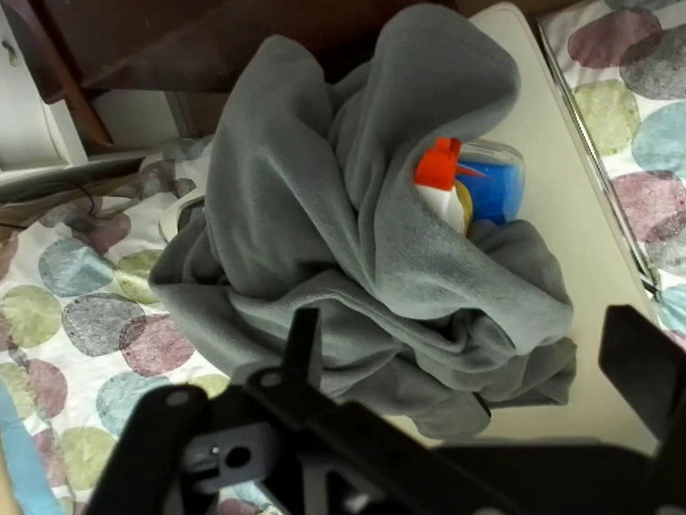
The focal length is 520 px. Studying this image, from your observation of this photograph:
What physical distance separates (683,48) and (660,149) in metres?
0.149

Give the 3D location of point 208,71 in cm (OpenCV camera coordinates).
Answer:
(-23.3, -32.3, 92.5)

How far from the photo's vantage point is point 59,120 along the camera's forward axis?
44.06 inches

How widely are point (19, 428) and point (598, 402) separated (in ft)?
3.478

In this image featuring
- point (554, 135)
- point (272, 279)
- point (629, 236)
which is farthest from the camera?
point (629, 236)

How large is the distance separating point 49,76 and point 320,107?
0.515 meters

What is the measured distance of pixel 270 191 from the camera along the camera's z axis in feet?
1.142

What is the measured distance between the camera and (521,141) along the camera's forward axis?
482mm

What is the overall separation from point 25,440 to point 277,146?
3.355 ft

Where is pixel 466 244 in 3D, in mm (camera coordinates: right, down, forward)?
(59, -6, 248)

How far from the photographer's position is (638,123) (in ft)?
2.656

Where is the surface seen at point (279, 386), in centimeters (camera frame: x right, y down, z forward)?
(-1.4, 2.8, 11.3)

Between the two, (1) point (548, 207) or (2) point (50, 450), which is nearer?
(1) point (548, 207)

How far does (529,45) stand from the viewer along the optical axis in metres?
0.454

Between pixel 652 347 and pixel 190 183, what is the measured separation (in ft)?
3.722

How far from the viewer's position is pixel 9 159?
1021 millimetres

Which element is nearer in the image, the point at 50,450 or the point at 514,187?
the point at 514,187

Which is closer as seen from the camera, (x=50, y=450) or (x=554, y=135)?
(x=554, y=135)

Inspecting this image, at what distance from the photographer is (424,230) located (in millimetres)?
249

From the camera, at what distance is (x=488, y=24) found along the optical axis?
0.458 meters

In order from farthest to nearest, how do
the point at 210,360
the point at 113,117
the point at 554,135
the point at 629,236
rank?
the point at 113,117 → the point at 629,236 → the point at 554,135 → the point at 210,360

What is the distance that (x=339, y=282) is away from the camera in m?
0.335

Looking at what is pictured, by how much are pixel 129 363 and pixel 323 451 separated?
1.049 metres
